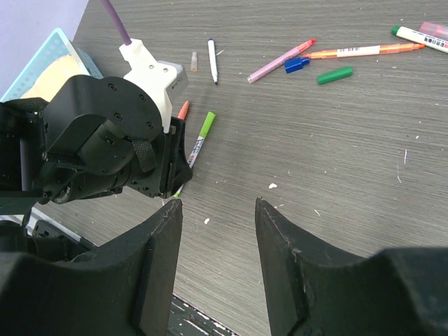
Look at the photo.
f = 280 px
[request] After releasing the pink pen @ (297,50), which way in the camera image should the wrist move to get to the orange pen @ (393,48), left or right?
[reply] right
[request] Is the gripper's horizontal pixel coordinate smaller or larger than the pink pen @ (297,50)'s, when x is measured from the right edge of the camera image?
[reply] larger
